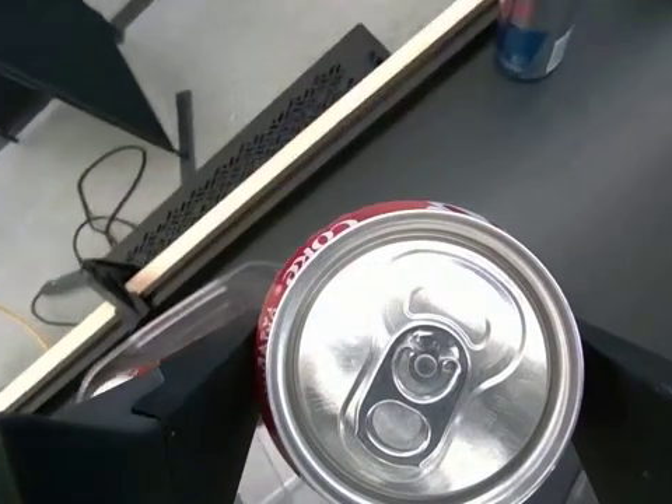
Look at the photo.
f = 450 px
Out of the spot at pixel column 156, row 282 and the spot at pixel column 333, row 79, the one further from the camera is the spot at pixel column 333, row 79.
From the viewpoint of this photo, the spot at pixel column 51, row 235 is 1564 millimeters away.
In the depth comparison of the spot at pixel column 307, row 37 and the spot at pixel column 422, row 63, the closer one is the spot at pixel column 422, row 63.
